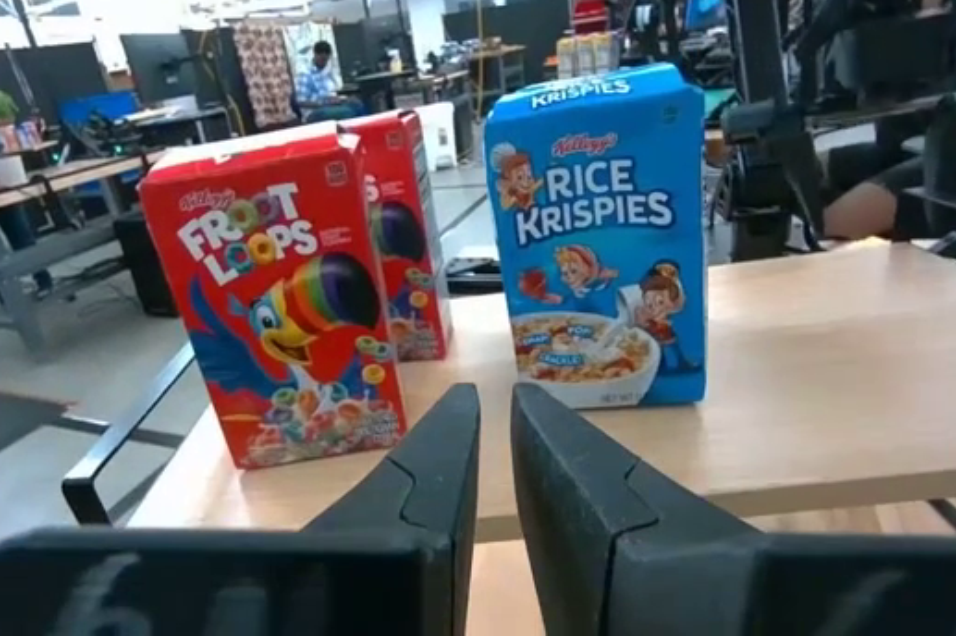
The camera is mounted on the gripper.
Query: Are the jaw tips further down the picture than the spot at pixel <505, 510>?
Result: no
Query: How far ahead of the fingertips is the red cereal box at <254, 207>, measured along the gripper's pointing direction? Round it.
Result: 10 centimetres
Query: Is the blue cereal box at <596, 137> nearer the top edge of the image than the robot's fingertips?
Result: yes
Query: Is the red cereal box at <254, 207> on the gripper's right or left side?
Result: left
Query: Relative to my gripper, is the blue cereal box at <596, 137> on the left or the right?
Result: right
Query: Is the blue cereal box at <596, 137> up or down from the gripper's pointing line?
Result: up
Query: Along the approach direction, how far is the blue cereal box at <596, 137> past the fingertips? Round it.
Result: 12 centimetres
